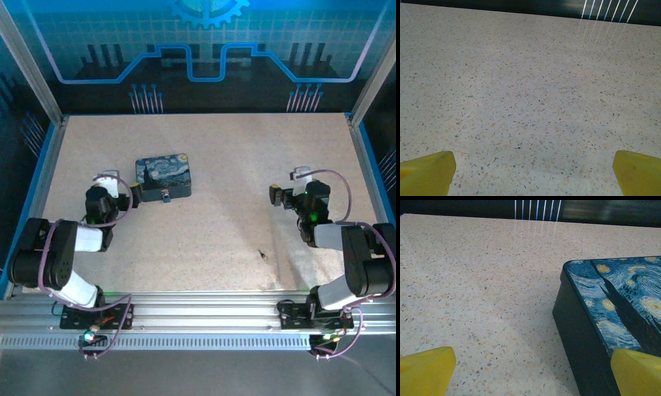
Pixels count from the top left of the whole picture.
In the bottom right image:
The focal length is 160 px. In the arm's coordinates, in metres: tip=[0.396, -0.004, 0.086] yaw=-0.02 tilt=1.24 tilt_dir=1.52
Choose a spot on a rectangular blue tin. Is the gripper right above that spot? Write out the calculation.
Rectangular blue tin: pixel (612, 310)
Where the gripper would land: (525, 390)
Gap right in the picture ≈ 0.061 m
Gap up in the picture ≈ 0.038 m
Picture right, in the arm's axes = (cos(yaw), sin(yaw)) = (cos(-0.02), sin(-0.02)) = (1.000, -0.020)
Picture up, in the arm's axes = (-sin(yaw), cos(yaw)) = (0.020, 1.000)
Move = gap right * picture right + gap up * picture up = 0.061 * (1.000, -0.020) + 0.038 * (0.020, 1.000) = (0.062, 0.037) m
Target = tip + move = (0.396, -0.004) + (0.062, 0.037) = (0.458, 0.033) m
Distance to move = sqrt(0.062^2 + 0.037^2) = 0.072 m
Lined up (within 0.02 m)? 0.072 >= 0.02, so no
